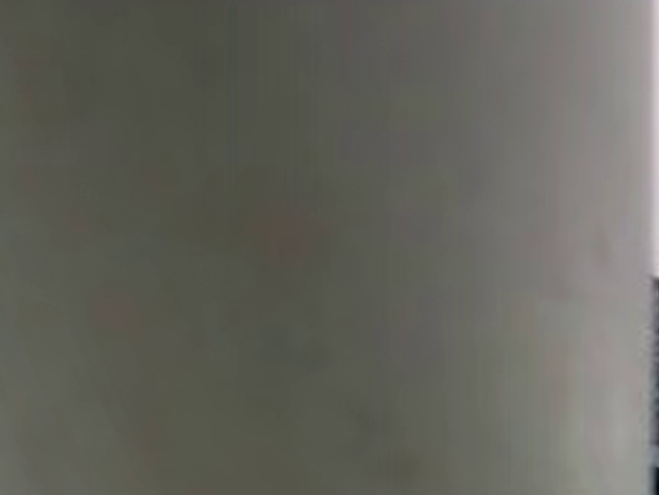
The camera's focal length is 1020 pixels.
Where along the depth axis is the spot at (31, 282), counting from the camera?
1) 2 cm 2) 1 cm 3) 5 cm
3)
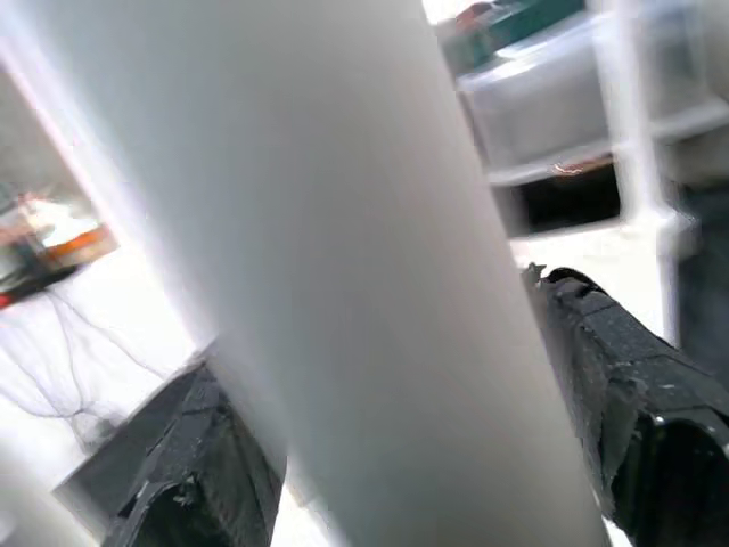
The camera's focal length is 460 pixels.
Where along the depth axis is the spot at (583, 479), counting from the camera?
1) 5 cm 2) 7 cm 3) 3 cm
2)
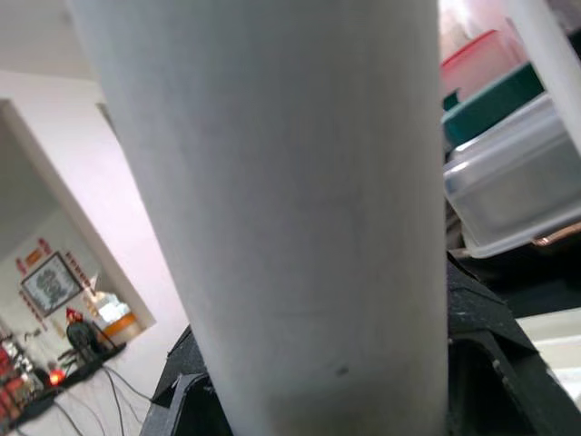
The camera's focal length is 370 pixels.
Where along the depth axis is the spot at (439, 398), counting from the camera?
1) 6 cm 2) 18 cm 3) 11 cm
1)
